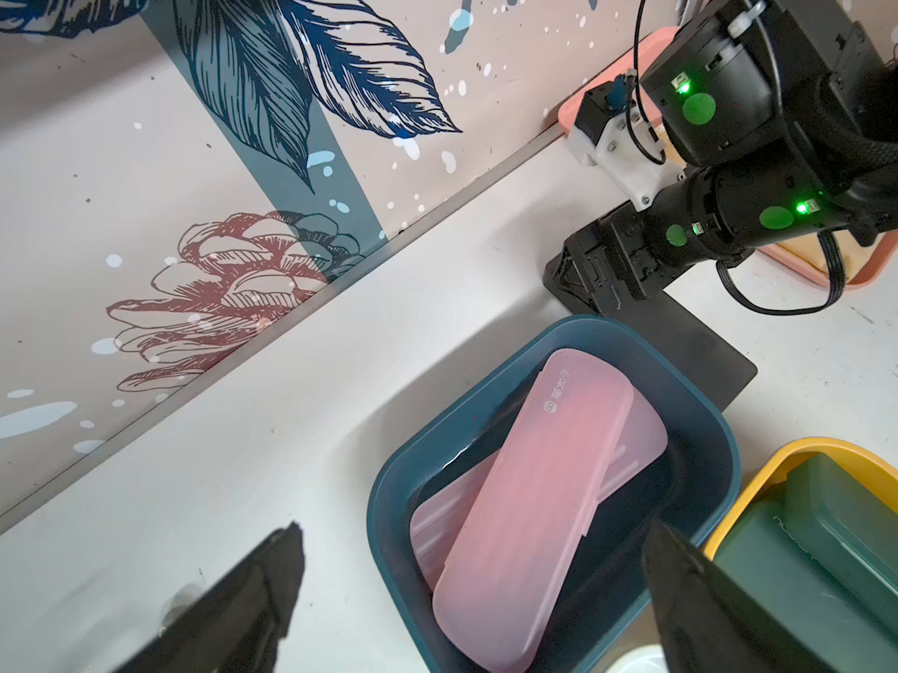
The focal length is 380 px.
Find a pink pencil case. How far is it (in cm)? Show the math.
Pixel: (537, 498)
Endpoints: (480, 488), (584, 532)
Span in the image = √((584 − 480)² + (532 − 488)²) = 113 px
Real span ≈ 7.9 cm
Distance from the camera = focal length × real span ÷ span in the image = 380 × 7.9 ÷ 113 = 26.6 cm
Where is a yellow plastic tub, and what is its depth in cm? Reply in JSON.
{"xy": [885, 482], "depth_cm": 24.6}
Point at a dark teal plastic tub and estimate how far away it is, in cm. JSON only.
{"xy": [683, 489], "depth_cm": 29.9}
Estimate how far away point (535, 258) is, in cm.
42.1
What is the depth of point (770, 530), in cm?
24.2
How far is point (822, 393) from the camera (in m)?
0.333
